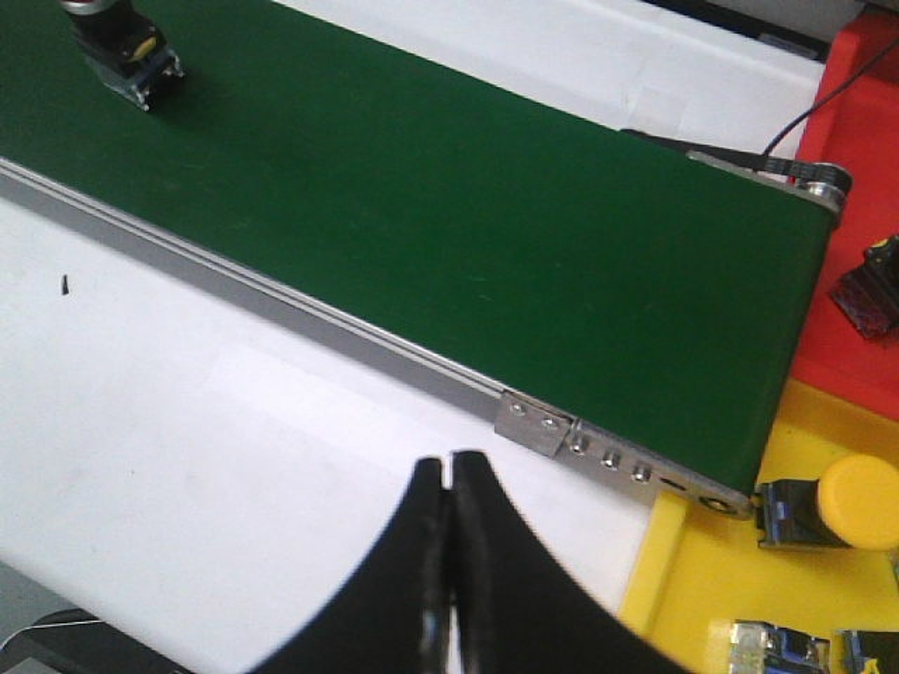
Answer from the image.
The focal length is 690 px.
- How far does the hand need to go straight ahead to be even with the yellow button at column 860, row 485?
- About 13.4 cm along the axis.
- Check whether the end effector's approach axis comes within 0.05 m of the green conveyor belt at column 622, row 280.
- no
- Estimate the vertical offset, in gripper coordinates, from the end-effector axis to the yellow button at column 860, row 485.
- Move the gripper 8.6 cm down.
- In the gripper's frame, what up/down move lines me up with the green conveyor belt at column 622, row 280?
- Move the gripper 2.3 cm down.
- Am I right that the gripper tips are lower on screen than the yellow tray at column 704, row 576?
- No.
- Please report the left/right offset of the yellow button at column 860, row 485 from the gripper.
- It comes to 16.2 cm to the right.
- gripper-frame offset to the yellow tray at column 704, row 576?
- You'd move 12.2 cm to the right, 16.1 cm down and 17.0 cm forward.
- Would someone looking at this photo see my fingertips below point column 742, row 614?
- No.
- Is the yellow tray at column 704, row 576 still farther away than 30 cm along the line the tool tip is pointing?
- no
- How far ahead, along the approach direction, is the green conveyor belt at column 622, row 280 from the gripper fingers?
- 20.6 cm forward.
